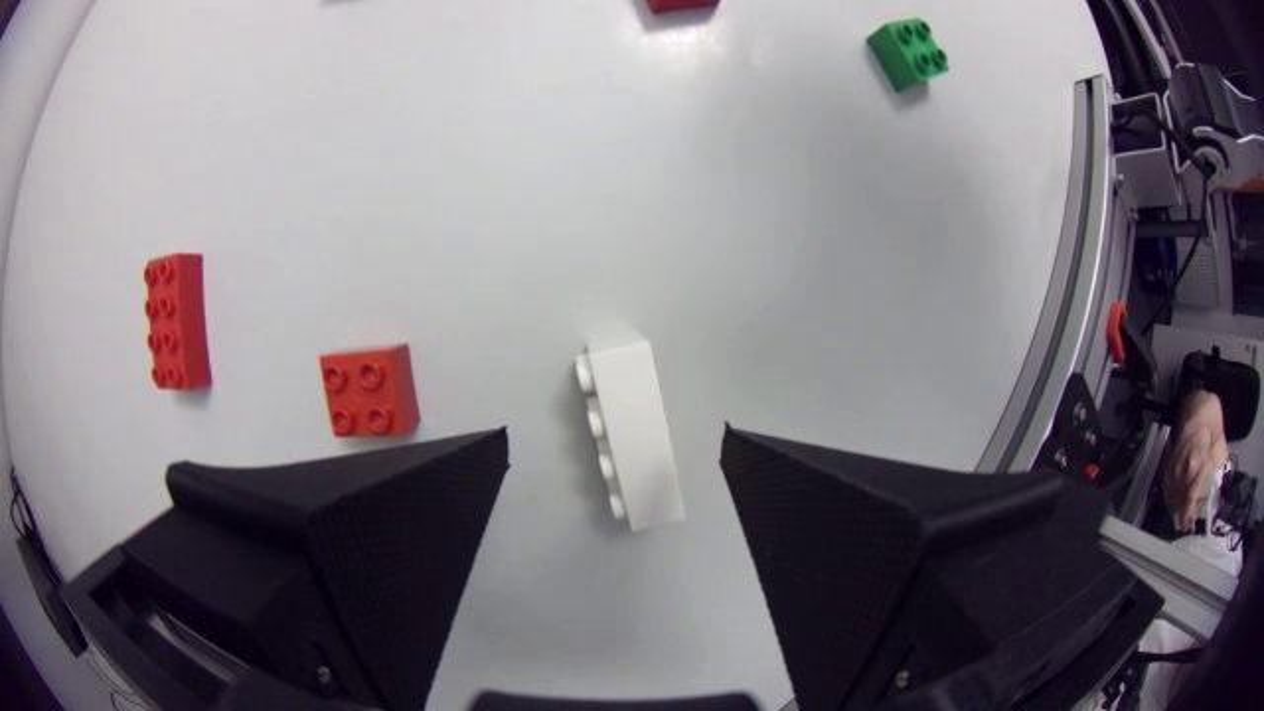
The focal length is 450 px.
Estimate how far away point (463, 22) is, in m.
0.150
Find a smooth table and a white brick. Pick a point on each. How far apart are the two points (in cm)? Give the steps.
Smooth table: at (593, 178), depth ~ 16.0 cm
White brick: at (636, 425), depth ~ 14.7 cm
Offset in the image plane ~ 8.9 cm
Depth offset = 16.0 - 14.7 = 1.3 cm
Straight-line distance = sqrt(offset in the image plane**2 + depth offset**2) = sqrt(8.9**2 + 1.3**2) = 9.0 cm
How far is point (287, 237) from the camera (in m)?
0.152
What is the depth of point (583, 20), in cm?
15.4
